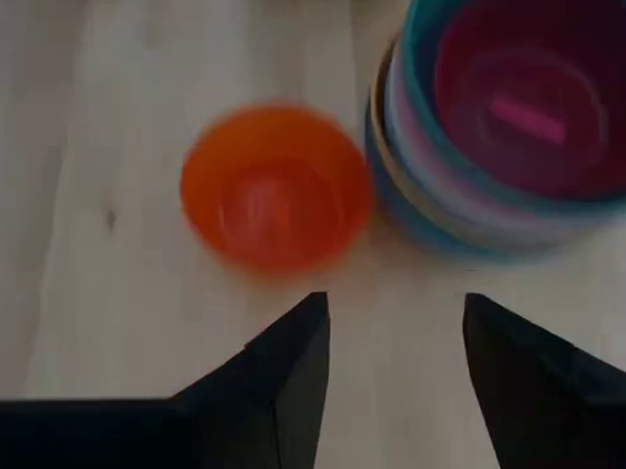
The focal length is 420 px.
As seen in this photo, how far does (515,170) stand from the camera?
0.226 meters

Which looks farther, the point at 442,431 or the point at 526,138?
the point at 442,431

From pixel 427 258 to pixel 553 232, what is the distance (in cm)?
11.1

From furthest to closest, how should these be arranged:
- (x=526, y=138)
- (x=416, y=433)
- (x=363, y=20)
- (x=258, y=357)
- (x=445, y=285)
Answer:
(x=363, y=20), (x=445, y=285), (x=416, y=433), (x=526, y=138), (x=258, y=357)

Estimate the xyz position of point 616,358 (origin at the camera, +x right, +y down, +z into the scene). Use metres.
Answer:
(0.224, 0.092, 0.290)

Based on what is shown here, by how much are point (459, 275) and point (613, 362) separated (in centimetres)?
13.0

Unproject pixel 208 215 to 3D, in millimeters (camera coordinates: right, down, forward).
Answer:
(-70, -13, 296)

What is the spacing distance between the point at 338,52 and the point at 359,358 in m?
0.255

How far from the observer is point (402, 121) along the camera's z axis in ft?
0.691

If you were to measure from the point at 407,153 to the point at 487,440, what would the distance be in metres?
0.198

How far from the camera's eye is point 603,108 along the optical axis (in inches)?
9.06

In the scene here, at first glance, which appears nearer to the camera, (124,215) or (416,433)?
(416,433)

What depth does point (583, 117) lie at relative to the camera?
0.232 m

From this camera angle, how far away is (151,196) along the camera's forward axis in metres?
0.315

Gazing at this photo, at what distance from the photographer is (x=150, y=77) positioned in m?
0.348

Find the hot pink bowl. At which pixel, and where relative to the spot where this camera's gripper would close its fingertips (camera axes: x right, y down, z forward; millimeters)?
(545, 90), offset (117, -105, 131)

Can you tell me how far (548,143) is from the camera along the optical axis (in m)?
0.231

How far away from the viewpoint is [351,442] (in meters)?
0.267
